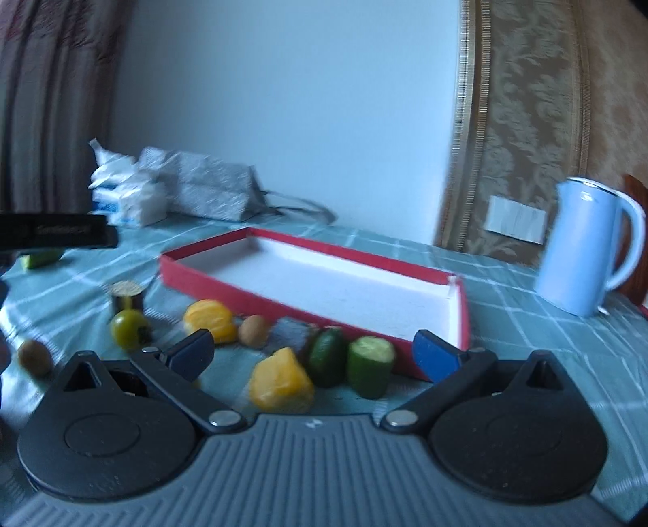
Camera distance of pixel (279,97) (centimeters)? It's roughly 78.3 centimeters from the lens.
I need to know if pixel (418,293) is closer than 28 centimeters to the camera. No
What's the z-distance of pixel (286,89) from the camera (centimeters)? 77.1 centimeters from the camera.
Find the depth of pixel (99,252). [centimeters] 35.8 centimeters, roughly.
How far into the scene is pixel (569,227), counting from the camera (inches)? 15.1 inches or so.
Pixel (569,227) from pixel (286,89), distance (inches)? Somewhere around 30.8 inches.
